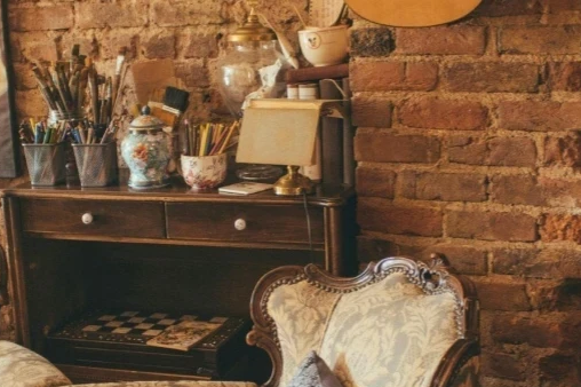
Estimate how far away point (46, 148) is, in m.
3.281
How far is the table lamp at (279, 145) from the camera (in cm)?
284.6
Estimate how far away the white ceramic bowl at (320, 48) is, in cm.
303.7
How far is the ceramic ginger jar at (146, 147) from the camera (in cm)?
313.3
